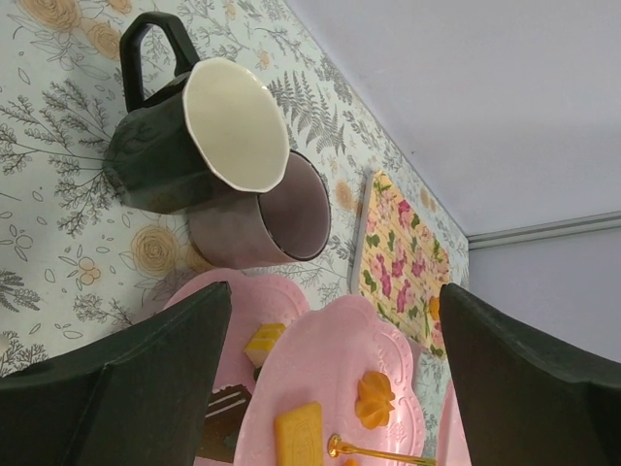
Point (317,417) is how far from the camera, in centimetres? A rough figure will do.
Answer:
26 centimetres.
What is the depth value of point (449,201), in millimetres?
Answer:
885 millimetres.
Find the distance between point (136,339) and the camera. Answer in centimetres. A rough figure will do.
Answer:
9 centimetres.
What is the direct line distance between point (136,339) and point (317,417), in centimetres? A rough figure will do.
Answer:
19 centimetres.
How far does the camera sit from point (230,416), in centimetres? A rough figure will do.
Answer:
30 centimetres.
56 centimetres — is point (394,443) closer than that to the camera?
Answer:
Yep.
